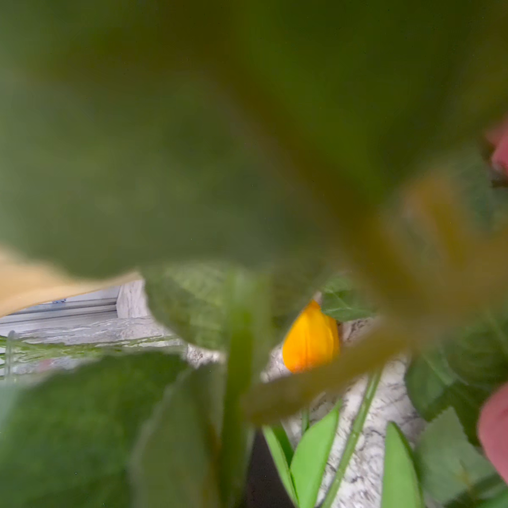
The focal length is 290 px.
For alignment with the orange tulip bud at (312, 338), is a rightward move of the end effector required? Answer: yes
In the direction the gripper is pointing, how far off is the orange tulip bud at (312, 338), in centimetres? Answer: 6.8 cm in the pointing direction.
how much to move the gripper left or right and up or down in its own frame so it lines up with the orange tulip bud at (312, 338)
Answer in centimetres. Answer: You'd move 5.4 cm right and 3.0 cm down.
